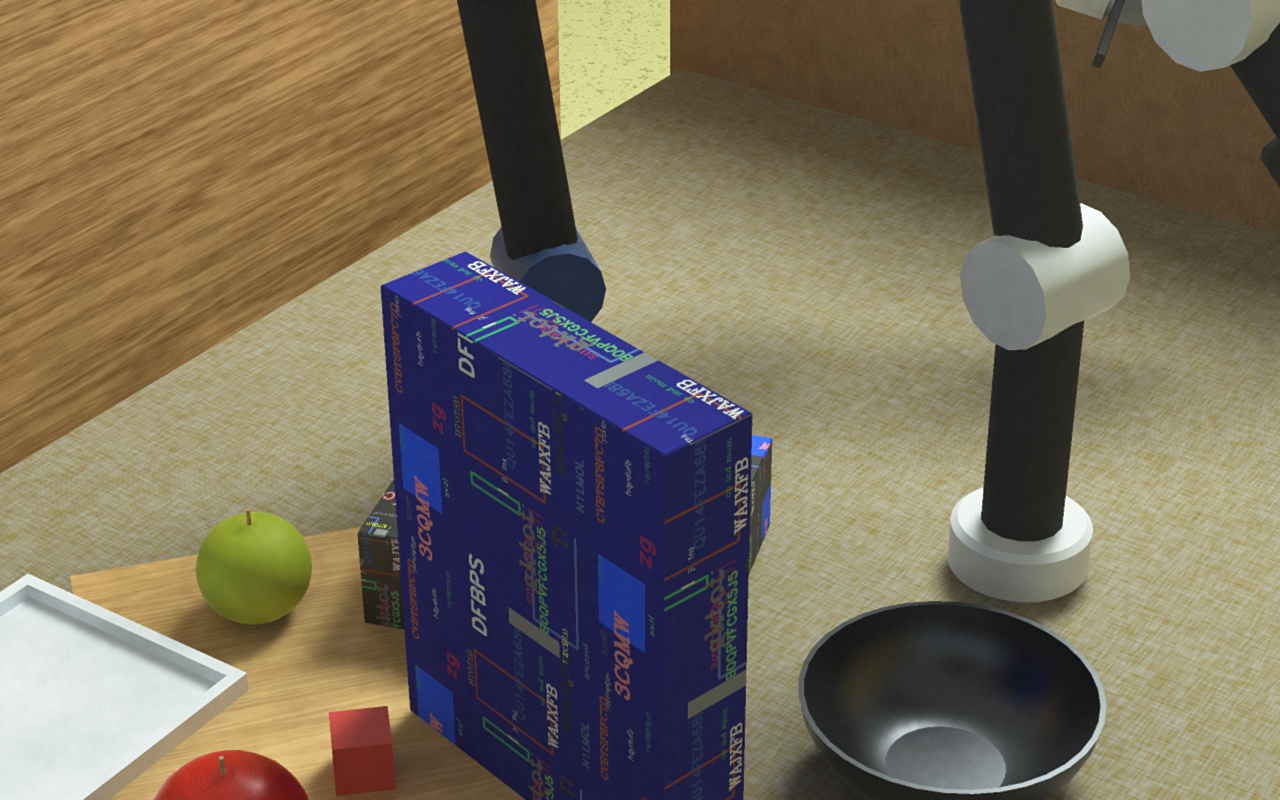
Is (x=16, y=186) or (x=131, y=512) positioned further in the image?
(x=16, y=186)

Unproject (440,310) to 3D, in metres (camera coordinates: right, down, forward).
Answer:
(-0.097, -0.044, 1.173)

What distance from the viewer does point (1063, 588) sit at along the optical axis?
1417mm

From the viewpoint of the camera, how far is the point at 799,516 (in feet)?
4.917

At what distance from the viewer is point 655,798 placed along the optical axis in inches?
46.11

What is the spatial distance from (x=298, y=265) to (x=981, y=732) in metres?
0.855

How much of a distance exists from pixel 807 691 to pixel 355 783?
0.245 meters

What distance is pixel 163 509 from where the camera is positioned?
1509mm

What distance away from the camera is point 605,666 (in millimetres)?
1163

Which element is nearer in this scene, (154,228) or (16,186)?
(16,186)

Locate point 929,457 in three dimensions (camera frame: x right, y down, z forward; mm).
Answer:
(187, 37, 1555)

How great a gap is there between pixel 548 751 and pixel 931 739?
0.218 metres

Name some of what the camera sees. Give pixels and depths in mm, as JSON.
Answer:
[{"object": "box", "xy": [566, 544], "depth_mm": 1150}, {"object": "cube", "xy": [362, 750], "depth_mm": 1264}]

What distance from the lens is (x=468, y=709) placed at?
1.284m

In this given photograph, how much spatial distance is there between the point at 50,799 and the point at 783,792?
38.8cm

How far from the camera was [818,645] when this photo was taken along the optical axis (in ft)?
4.263

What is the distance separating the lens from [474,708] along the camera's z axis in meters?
1.279
